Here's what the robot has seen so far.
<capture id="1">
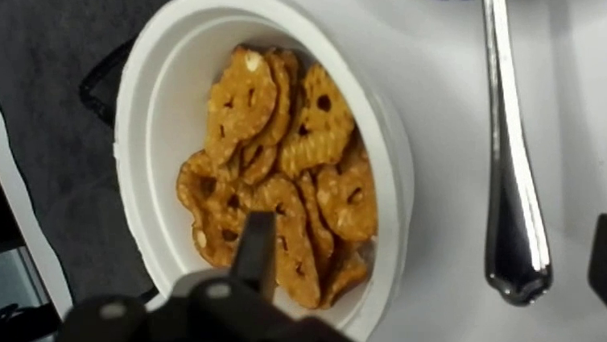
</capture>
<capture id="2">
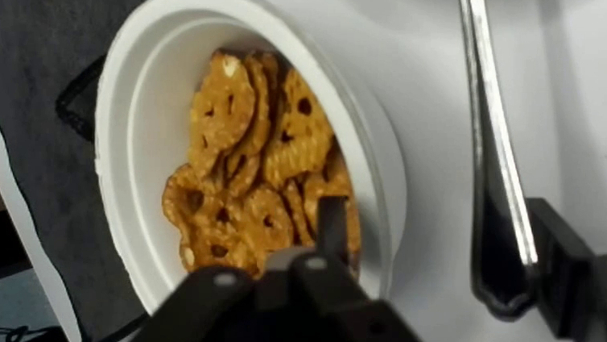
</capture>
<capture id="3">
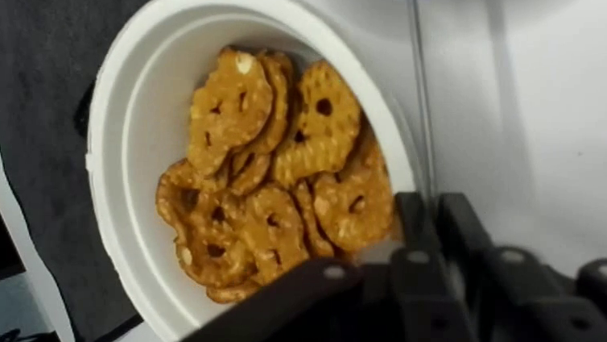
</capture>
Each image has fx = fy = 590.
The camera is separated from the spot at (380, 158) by 21.9 centimeters.
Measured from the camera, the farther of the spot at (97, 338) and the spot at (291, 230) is the spot at (97, 338).
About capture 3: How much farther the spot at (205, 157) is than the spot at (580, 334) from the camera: 16.3 centimeters.
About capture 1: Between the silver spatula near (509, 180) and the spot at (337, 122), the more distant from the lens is the spot at (337, 122).
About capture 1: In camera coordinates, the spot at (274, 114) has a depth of 23.7 centimeters.
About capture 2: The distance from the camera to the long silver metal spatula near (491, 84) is 14.3 centimeters.
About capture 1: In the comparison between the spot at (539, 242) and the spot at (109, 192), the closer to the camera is the spot at (539, 242).
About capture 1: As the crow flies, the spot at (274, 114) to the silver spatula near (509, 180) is 10.7 centimeters.
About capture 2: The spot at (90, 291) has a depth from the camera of 43.6 centimeters.
